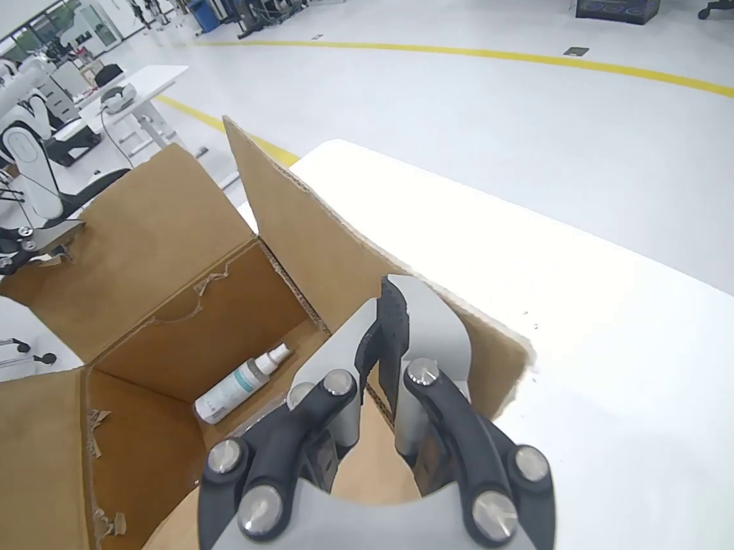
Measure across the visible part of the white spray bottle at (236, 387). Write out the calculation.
Actual size ≈ 13.7 cm
Edge pixels: (198, 418), (287, 347)
Size in pixels = √((287 − 198)² + (418 − 347)²) = 114 px
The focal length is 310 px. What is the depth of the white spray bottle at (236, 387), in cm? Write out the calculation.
Depth = focal length × actual size ÷ size in pixels = 310 × 13.7 ÷ 114 = 37.3 cm
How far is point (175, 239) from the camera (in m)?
0.32
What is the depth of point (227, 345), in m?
0.40
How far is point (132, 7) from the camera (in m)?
4.47
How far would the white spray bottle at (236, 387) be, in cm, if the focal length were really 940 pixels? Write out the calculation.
Depth = focal length × actual size ÷ size in pixels = 940 × 13.7 ÷ 114 = 113.0 cm
